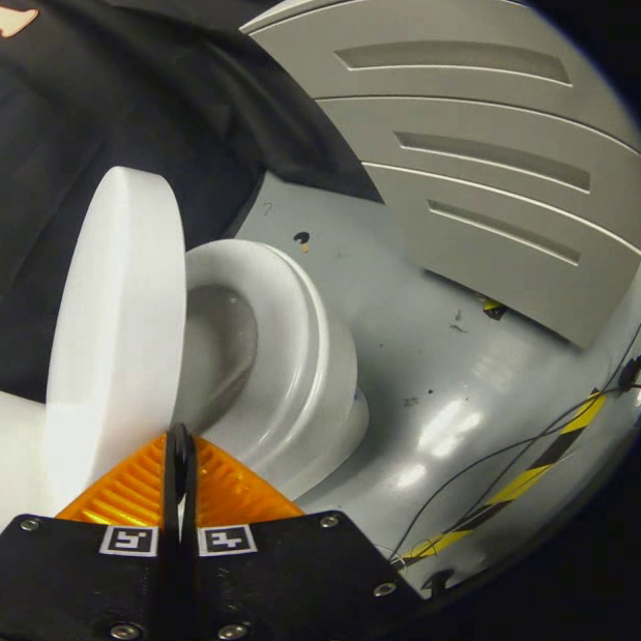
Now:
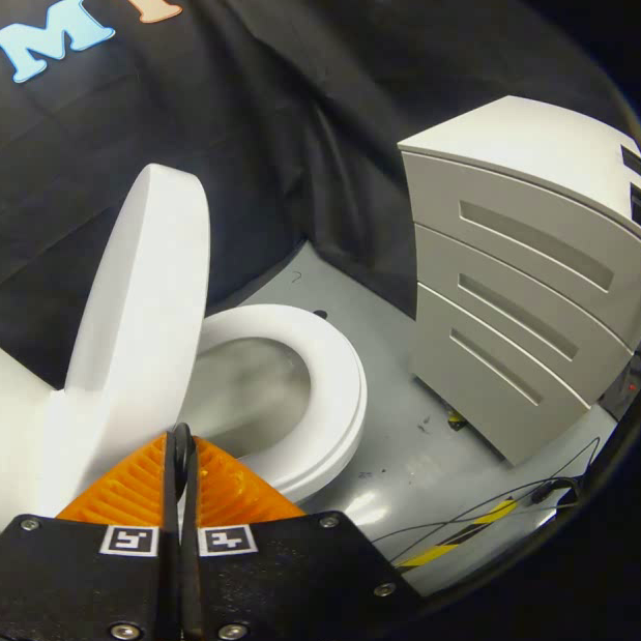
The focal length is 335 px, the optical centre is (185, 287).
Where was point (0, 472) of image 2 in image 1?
[15, 498]
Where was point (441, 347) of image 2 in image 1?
[432, 230]
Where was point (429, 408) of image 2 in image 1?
[455, 301]
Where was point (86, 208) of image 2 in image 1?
[33, 224]
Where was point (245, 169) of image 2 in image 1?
[167, 130]
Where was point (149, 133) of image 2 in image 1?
[58, 131]
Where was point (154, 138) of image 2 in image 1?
[66, 134]
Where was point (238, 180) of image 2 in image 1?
[165, 138]
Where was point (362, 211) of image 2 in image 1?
[299, 126]
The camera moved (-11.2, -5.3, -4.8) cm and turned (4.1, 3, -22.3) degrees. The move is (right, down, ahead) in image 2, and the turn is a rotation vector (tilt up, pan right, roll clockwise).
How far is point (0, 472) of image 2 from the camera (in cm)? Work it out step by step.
In image 1: (15, 498)
Lens distortion: too large to triangulate
Depth by eye ≈ 33.3 cm
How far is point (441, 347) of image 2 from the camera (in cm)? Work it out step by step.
In image 1: (432, 230)
Lens distortion: too large to triangulate
Depth by eye ≈ 49.0 cm
